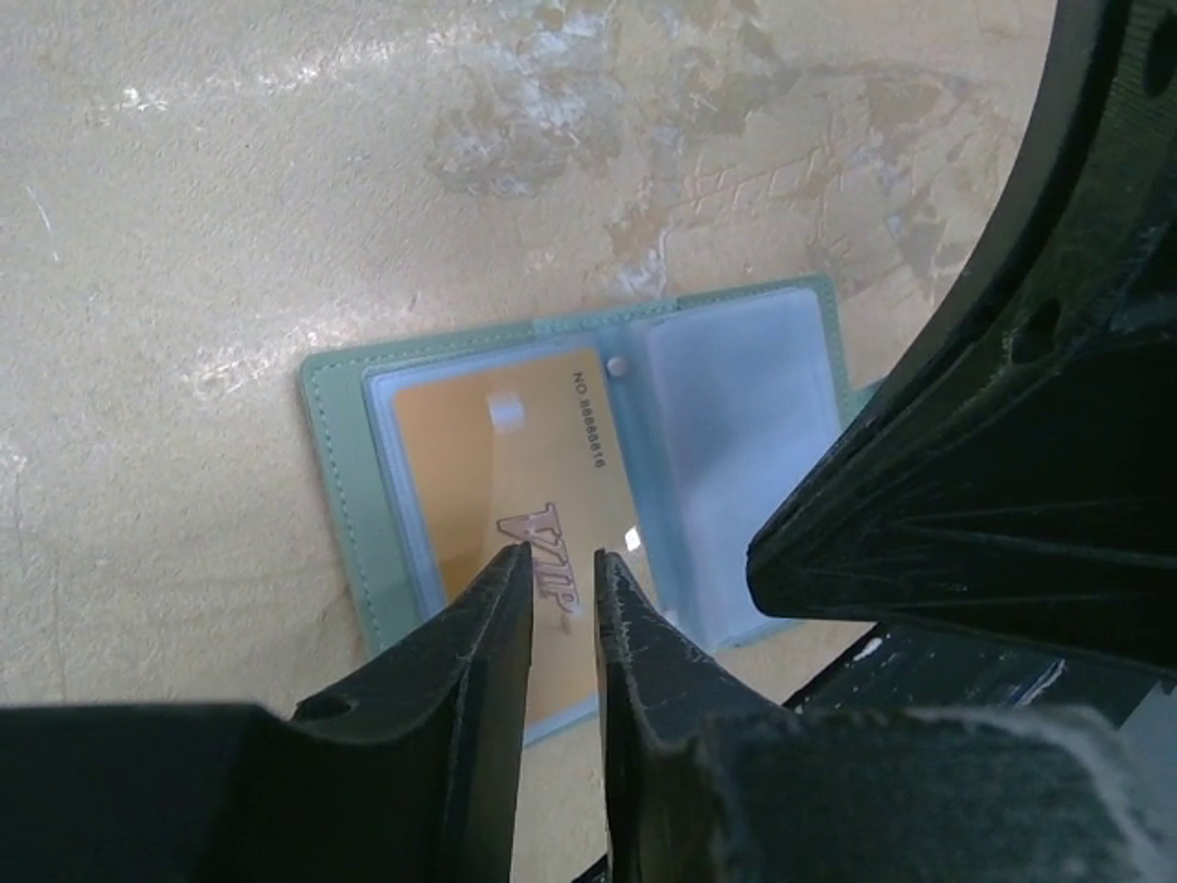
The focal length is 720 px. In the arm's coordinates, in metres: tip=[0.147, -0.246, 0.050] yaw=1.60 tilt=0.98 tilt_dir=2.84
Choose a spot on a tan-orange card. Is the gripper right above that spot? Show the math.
Tan-orange card: pixel (488, 460)
Going straight down, the gripper lands at: (498, 552)
Gap right in the picture ≈ -0.006 m
Gap up in the picture ≈ 0.022 m
Picture right, in the arm's axes = (cos(yaw), sin(yaw)) = (cos(1.60), sin(1.60)) = (-0.029, 1.000)
Picture up, in the arm's axes = (-sin(yaw), cos(yaw)) = (-1.000, -0.029)
Move = gap right × picture right + gap up × picture up = -0.006 × (-0.029, 1.000) + 0.022 × (-1.000, -0.029) = (-0.022, -0.007) m
New position = tip + move = (0.147, -0.246) + (-0.022, -0.007) = (0.125, -0.253) m
Distance to move = √((-0.022)² + (-0.007)²) = 0.023 m
Lined up (within 0.02 m)? 0.023 ≥ 0.02, so no
